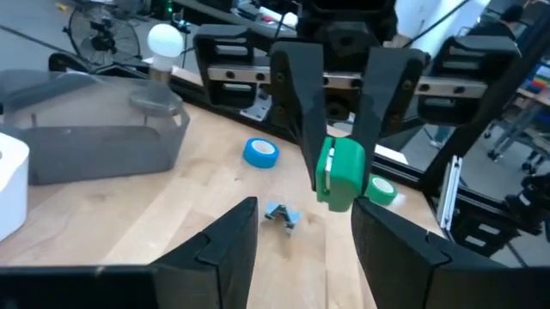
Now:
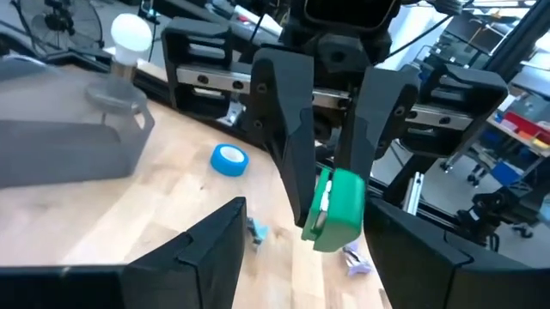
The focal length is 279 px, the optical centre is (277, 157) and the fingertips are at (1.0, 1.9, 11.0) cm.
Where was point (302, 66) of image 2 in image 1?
[313, 53]
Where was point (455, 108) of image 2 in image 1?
[470, 77]
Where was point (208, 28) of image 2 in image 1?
[232, 30]
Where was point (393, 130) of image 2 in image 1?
[403, 103]
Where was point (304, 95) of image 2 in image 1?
[316, 79]
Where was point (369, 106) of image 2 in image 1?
[374, 83]
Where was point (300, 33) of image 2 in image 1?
[312, 23]
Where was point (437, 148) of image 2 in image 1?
[456, 118]
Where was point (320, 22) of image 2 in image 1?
[327, 12]
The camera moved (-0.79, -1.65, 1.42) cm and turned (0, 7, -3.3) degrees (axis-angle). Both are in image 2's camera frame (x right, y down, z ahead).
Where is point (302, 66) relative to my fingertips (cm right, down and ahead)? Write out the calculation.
Match in image 1: (313, 53)
Lens distortion: small
Corrected for the turn = (313, 53) rotated by (0, -7, 3.3) degrees = (285, 55)
Disparity in x = 285 - 302 = -17 px
Pixels from centre = 285 - 277 = 8 px
Depth = (focal length * move right - pixels from centre * move ahead) / disparity = (279 * (-0.79) - 8 * 1.42) / (-17) = (-220.41 - 11.36) / (-17) = -231.77 / (-17) = 13.6 cm
Right of the camera = (x - centre x) * depth / focal length = (302 - 277) * 13.6 / 279 = 1.2 cm
Down from the camera = (y - centre y) * depth / focal length = (66 - 157) * 13.6 / 279 = -4.4 cm
From the fingertips = (right, down, depth) - fingertips = (1.2, -4.4, 13.6) - (1.0, 1.9, 11.0) = (0.2, -6.3, 2.6) cm
Between the fingers? no
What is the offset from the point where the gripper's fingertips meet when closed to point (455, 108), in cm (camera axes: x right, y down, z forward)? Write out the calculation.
Match in image 1: (470, 77)
Lens distortion: small
Corrected for the turn = (470, 77) rotated by (0, -7, 3.3) degrees = (427, 92)
Disparity in x = 427 - 455 = -28 px
Pixels from centre = 427 - 277 = 150 px
Depth = (focal length * move right - pixels from centre * move ahead) / disparity = (279 * (-0.79) - 150 * 1.42) / (-28) = (-220.41 - 213) / (-28) = -433.41 / (-28) = 15.5 cm
Right of the camera = (x - centre x) * depth / focal length = (455 - 277) * 15.5 / 279 = 9.9 cm
Down from the camera = (y - centre y) * depth / focal length = (108 - 157) * 15.5 / 279 = -2.7 cm
From the fingertips = (right, down, depth) - fingertips = (9.9, -2.7, 15.5) - (1.0, 1.9, 11.0) = (8.9, -4.6, 4.5) cm
Between the fingers? no
